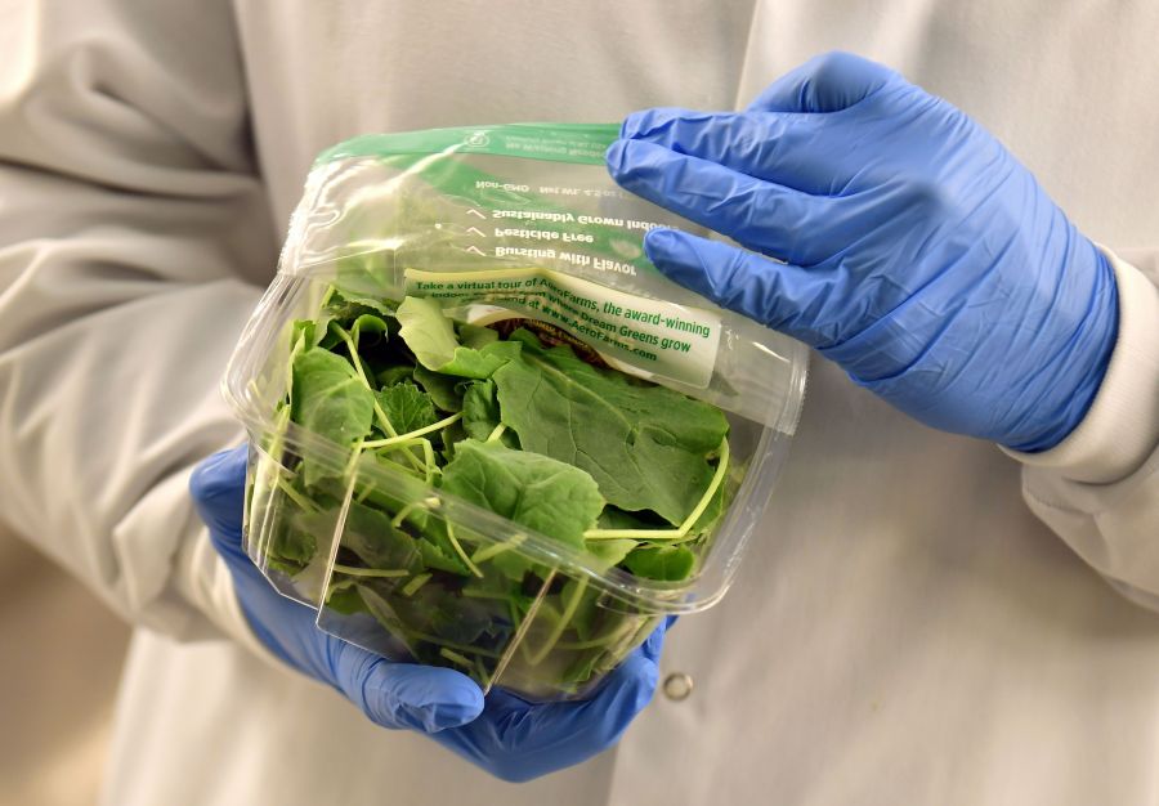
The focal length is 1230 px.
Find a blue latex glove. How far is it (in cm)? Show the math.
Location: (886, 246)
Edge pixels: (647, 111), (1102, 370)
Apparent size = sqrt((1102 - 647)**2 + (370 - 111)**2) = 524 px
Physical size ~ 18.3 cm
Distance = focal length * physical size / apparent size = 1230 * 18.3 / 524 = 43.0 cm
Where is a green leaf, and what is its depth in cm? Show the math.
Location: (612, 429)
Edge pixels: (496, 372), (710, 478)
Apparent size = sqrt((710 - 496)**2 + (478 - 372)**2) = 239 px
Physical size ~ 7.9 cm
Distance = focal length * physical size / apparent size = 1230 * 7.9 / 239 = 40.7 cm
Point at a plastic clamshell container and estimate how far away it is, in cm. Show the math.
Location: (388, 505)
Edge pixels: (228, 397), (702, 608)
Apparent size = sqrt((702 - 228)**2 + (608 - 397)**2) = 519 px
Physical size ~ 17.1 cm
Distance = focal length * physical size / apparent size = 1230 * 17.1 / 519 = 40.5 cm
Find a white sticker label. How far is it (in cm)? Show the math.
Location: (591, 317)
Edge pixels: (406, 271), (715, 350)
Apparent size = sqrt((715 - 406)**2 + (350 - 271)**2) = 319 px
Physical size ~ 10.7 cm
Distance = focal length * physical size / apparent size = 1230 * 10.7 / 319 = 41.3 cm
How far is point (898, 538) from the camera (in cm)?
49.7
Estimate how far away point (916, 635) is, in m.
0.499
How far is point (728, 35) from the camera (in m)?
0.499
